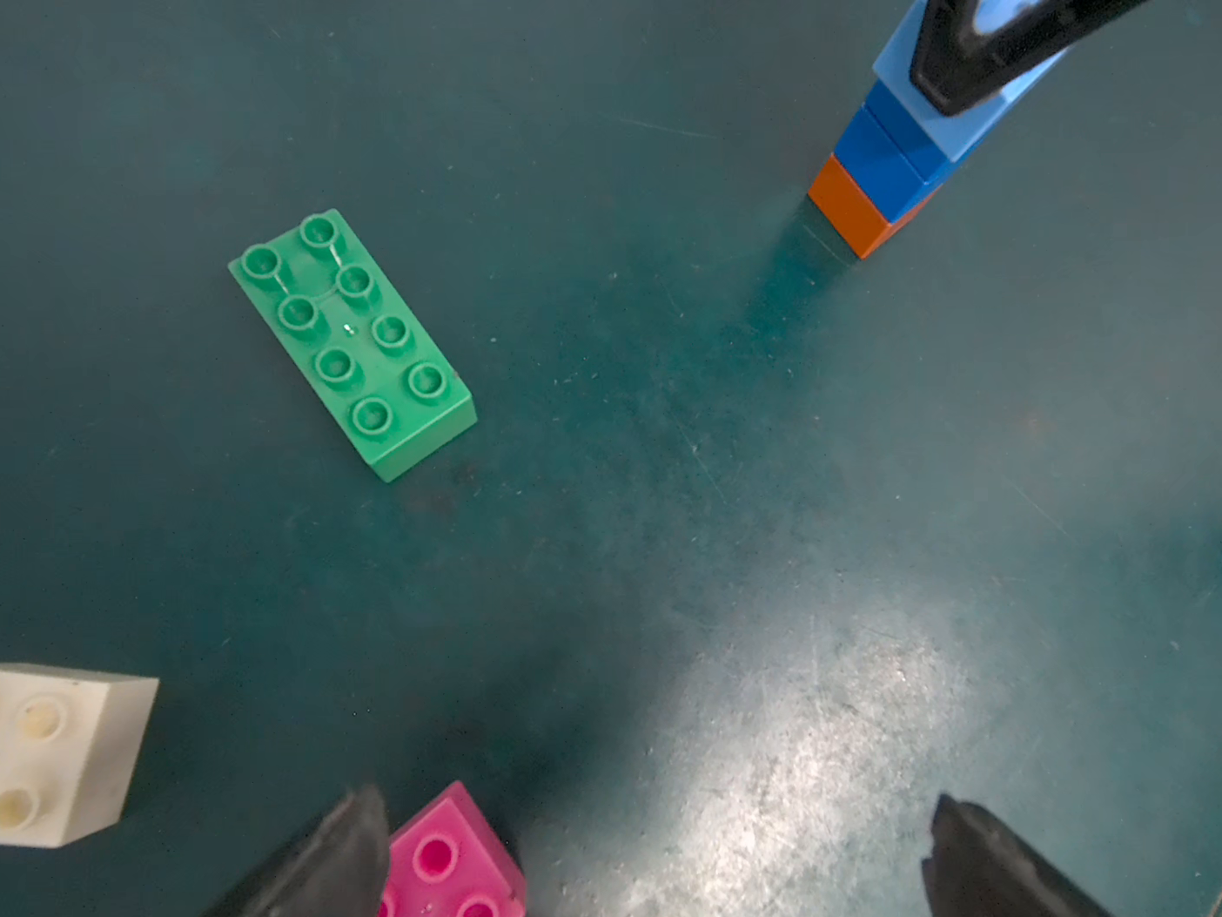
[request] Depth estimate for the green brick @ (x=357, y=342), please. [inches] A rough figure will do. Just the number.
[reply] 6
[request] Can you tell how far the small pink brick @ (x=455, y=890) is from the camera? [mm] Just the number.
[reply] 132
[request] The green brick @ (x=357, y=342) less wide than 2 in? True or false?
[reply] True
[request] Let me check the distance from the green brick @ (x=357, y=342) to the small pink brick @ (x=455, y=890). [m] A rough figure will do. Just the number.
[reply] 0.13
